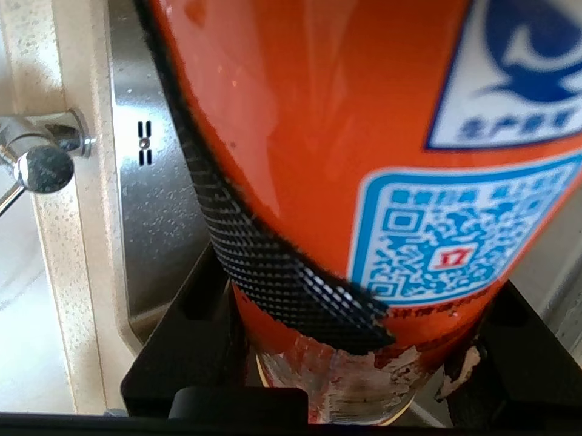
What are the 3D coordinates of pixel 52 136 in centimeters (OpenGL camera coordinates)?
(-22.0, 7.5, -36.9)

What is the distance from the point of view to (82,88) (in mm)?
397

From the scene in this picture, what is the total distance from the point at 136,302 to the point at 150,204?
0.458 ft

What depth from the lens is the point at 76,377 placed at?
2.061 ft

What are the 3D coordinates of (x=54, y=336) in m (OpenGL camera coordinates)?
(-0.341, -0.172, -0.573)

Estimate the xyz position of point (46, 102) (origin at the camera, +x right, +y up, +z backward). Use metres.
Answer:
(-0.261, 0.124, -0.428)

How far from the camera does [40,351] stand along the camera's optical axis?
0.569 m

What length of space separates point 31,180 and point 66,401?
47.1 cm

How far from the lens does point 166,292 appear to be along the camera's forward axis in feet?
1.762

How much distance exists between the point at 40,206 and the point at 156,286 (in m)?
0.167

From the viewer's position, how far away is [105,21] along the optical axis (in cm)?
35.9

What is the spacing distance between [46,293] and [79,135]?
0.827ft

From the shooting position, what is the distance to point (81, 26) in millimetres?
379

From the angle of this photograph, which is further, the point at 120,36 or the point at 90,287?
the point at 90,287

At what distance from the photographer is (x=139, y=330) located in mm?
510

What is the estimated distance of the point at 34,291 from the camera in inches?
20.53

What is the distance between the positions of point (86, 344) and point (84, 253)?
0.547ft

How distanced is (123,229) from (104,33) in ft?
0.679

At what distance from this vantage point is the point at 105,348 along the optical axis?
582mm

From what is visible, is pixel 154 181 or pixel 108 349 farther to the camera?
pixel 108 349

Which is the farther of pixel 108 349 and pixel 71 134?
pixel 108 349
